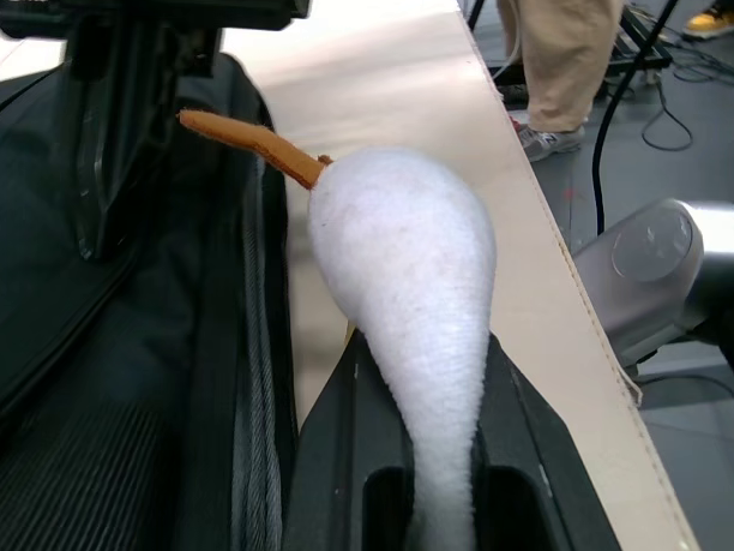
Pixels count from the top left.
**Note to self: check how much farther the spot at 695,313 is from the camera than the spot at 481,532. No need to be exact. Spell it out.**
Two hundred thirty-eight millimetres.

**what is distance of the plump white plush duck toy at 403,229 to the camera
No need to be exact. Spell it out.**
Seventy-one millimetres.

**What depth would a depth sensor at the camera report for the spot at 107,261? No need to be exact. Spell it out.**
One hundred thirty-two millimetres.

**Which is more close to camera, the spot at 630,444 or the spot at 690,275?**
The spot at 630,444.

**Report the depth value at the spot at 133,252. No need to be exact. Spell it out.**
One hundred thirty-seven millimetres.

